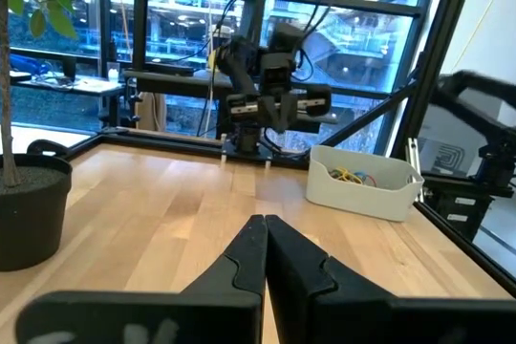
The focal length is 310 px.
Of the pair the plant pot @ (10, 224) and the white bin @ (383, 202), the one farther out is the white bin.
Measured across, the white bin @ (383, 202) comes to 183 mm.
